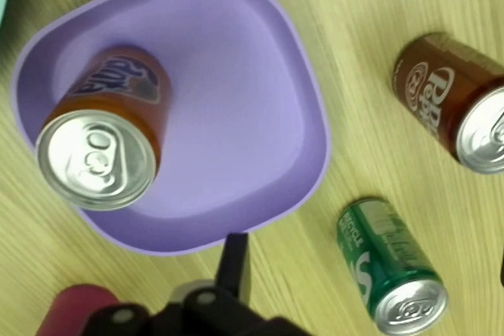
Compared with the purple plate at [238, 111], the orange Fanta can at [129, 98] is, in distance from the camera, closer.
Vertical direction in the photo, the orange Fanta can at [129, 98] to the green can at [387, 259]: down.
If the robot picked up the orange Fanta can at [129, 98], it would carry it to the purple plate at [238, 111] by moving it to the right in the frame.
